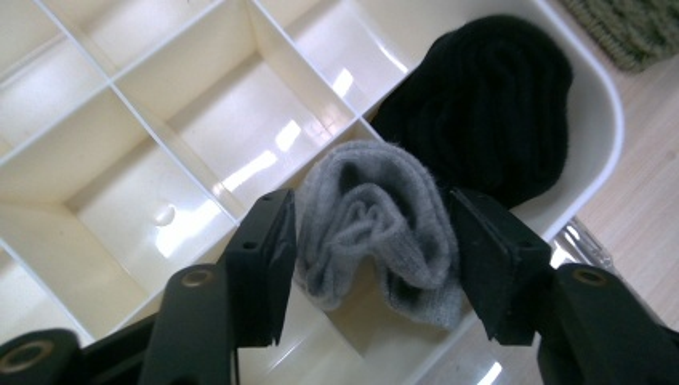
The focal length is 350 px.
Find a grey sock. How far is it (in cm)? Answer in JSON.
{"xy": [370, 212], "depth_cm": 8.7}
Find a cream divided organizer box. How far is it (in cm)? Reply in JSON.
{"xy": [180, 100], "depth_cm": 15.5}
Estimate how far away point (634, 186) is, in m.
0.194
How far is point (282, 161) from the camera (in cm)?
16.7
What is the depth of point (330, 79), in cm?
17.3
